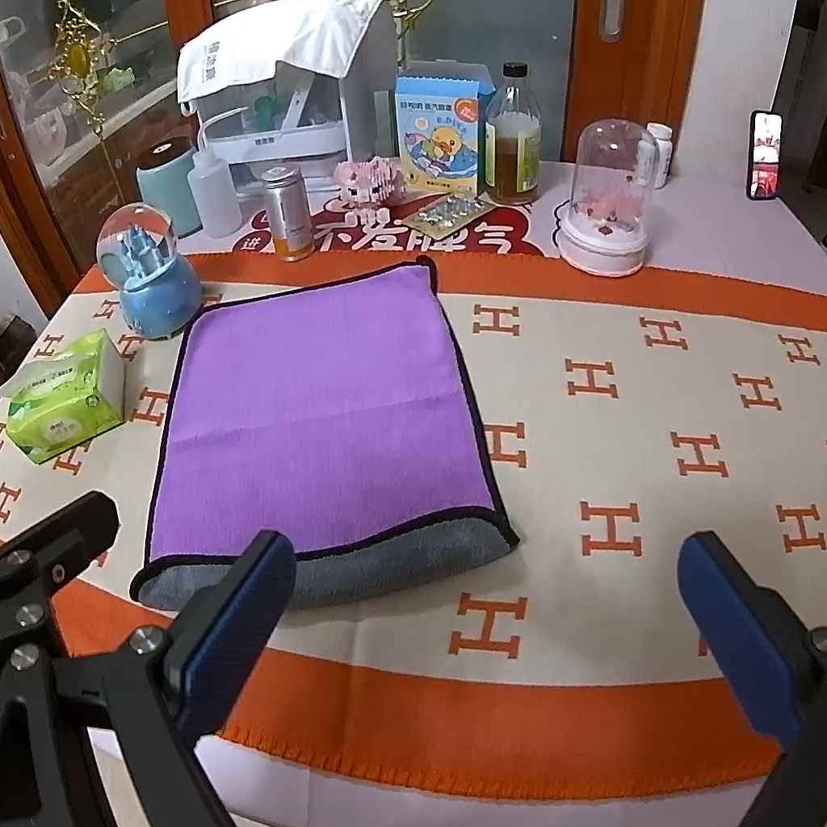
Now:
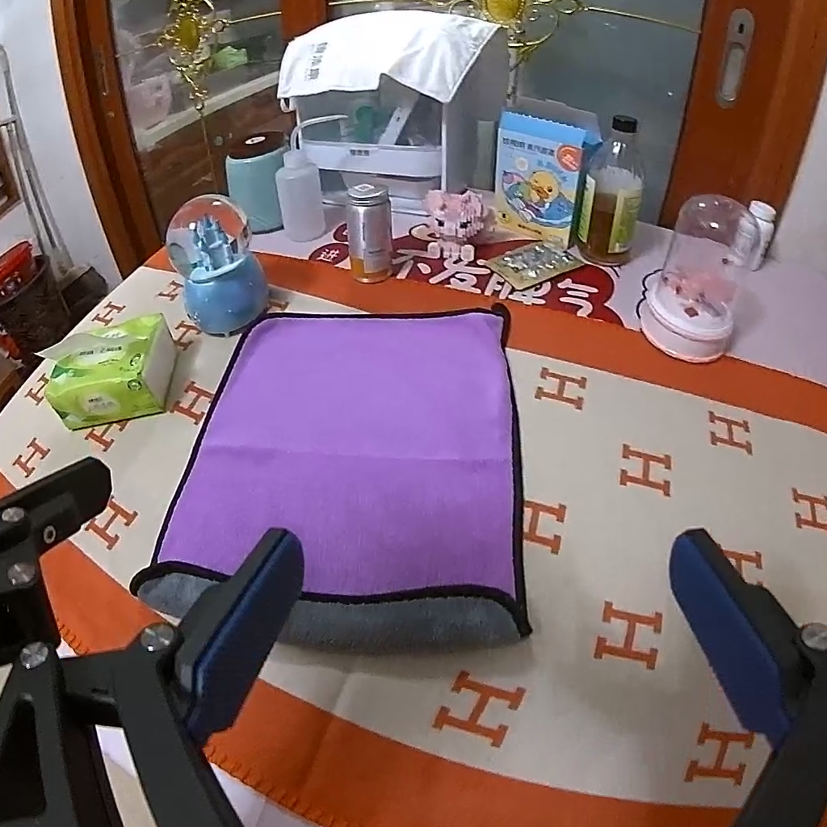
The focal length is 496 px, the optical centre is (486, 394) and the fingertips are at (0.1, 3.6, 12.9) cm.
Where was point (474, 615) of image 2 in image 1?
[462, 535]
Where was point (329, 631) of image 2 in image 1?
[329, 583]
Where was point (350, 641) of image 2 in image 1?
[352, 588]
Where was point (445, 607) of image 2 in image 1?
[433, 534]
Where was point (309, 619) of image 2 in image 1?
[308, 576]
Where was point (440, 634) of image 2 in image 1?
[434, 560]
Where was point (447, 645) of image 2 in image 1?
[442, 569]
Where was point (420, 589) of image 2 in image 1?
[405, 523]
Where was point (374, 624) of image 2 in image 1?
[370, 566]
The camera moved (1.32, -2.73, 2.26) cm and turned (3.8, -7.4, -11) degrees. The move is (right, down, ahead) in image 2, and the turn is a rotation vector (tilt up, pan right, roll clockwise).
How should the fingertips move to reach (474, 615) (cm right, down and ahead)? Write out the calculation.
In image 1: (462, 535)
Lens distortion: too large to triangulate
Depth ≈ 30.2 cm
Right of the camera ≈ -0.8 cm
Down from the camera ≈ 14.4 cm
From the fingertips = (right, down, depth) − fingertips = (-0.8, 14.4, 30.2) − (0.1, 3.6, 12.9) = (-0.9, 10.8, 17.3) cm
Between the fingers? no
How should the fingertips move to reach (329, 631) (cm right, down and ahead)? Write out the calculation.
In image 1: (329, 583)
Lens distortion: too large to triangulate
Depth ≈ 29.3 cm
Right of the camera ≈ -10.6 cm
Down from the camera ≈ 15.9 cm
From the fingertips = (right, down, depth) − fingertips = (-10.6, 15.9, 29.3) − (0.1, 3.6, 12.9) = (-10.7, 12.3, 16.4) cm
Between the fingers? no
